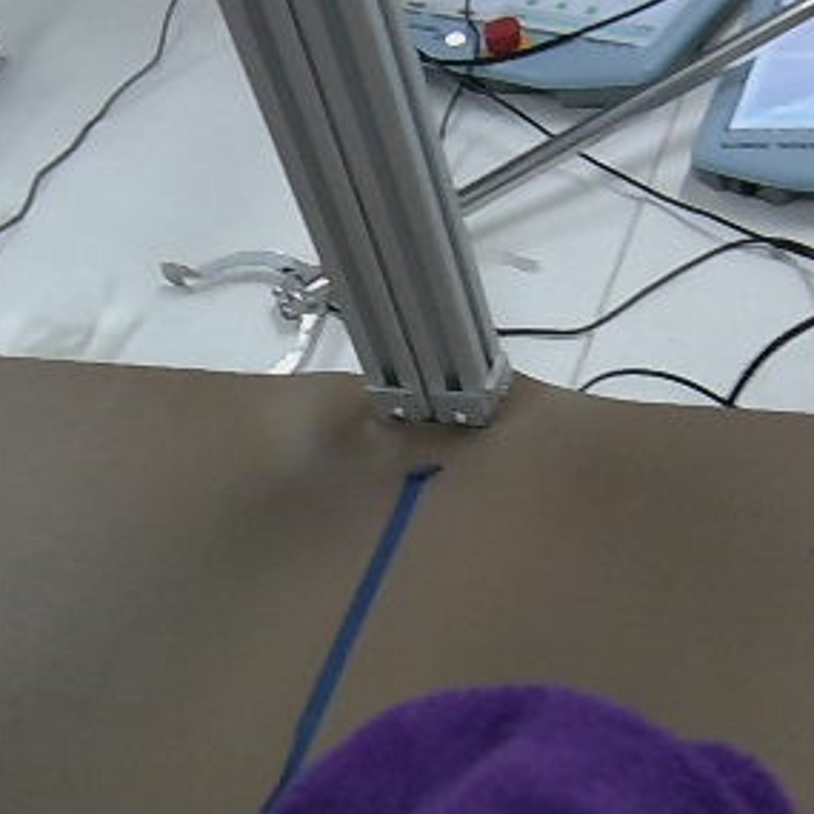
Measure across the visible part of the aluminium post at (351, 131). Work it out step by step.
True span ≈ 6.6 cm
Opposite edges: (278, 155), (427, 107)
Apparent span = √((427 − 278)² + (155 − 107)²) = 157 px
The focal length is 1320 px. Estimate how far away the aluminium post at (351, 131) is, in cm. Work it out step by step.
Depth = focal length × true span / apparent span = 1320 × 6.6 / 157 = 55.5 cm
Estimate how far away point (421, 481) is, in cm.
63.3
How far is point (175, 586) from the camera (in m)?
0.636
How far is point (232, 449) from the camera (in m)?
0.687
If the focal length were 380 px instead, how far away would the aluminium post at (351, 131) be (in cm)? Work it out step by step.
Depth = focal length × true span / apparent span = 380 × 6.6 / 157 = 16.0 cm
